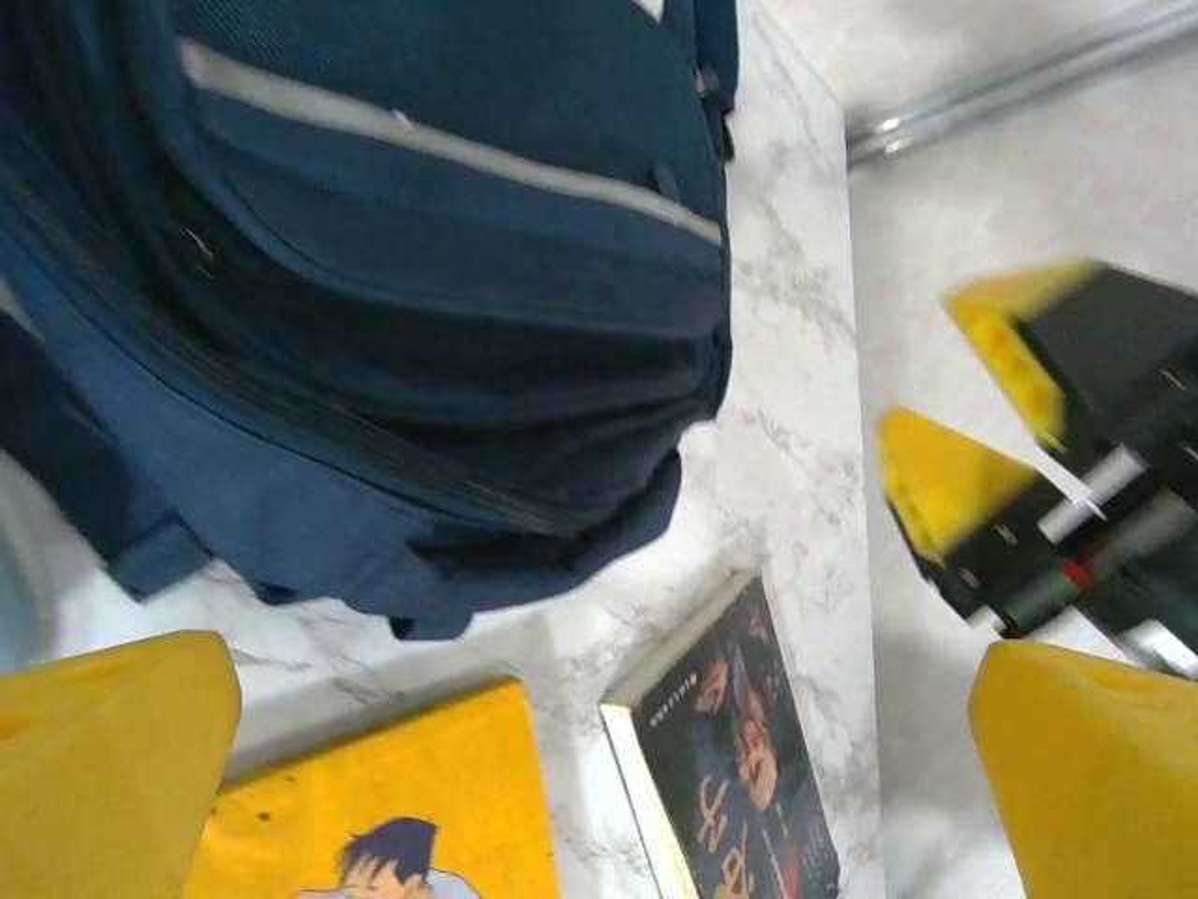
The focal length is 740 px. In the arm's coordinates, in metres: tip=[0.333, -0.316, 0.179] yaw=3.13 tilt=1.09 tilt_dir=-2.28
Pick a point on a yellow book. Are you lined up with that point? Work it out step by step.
Yellow book: pixel (425, 806)
Spot straight below the gripper: (133, 638)
Error right in the image ≈ 0.093 m
Error up in the image ≈ -0.055 m
Image right, in the arm's axes = (cos(yaw), sin(yaw)) = (cos(3.13), sin(3.13)) = (-1.000, 0.012)
Image up, in the arm's axes = (-sin(yaw), cos(yaw)) = (-0.012, -1.000)
Move = error right × image right + error up × image up = 0.093 × (-1.000, 0.012) + (-0.055) × (-0.012, -1.000) = (-0.092, 0.056) m
Target = tip + move = (0.333, -0.316) + (-0.092, 0.056) = (0.241, -0.260) m
Distance to move = √((-0.092)² + 0.056²) = 0.108 m
Lined up (within 0.02 m)? 0.108 ≥ 0.02, so no
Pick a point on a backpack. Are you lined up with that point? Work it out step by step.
Backpack: pixel (364, 272)
Spot straight below the gripper: (133, 638)
Error right in the image ≈ 0.017 m
Error up in the image ≈ 0.093 m
Image right, in the arm's axes = (cos(yaw), sin(yaw)) = (cos(3.13), sin(3.13)) = (-1.000, 0.012)
Image up, in the arm's axes = (-sin(yaw), cos(yaw)) = (-0.012, -1.000)
Move = error right × image right + error up × image up = 0.017 × (-1.000, 0.012) + 0.093 × (-0.012, -1.000) = (-0.018, -0.093) m
Target = tip + move = (0.333, -0.316) + (-0.018, -0.093) = (0.315, -0.409) m
Distance to move = √((-0.018)² + (-0.093)²) = 0.095 m
Lined up (within 0.02 m)? 0.095 ≥ 0.02, so no
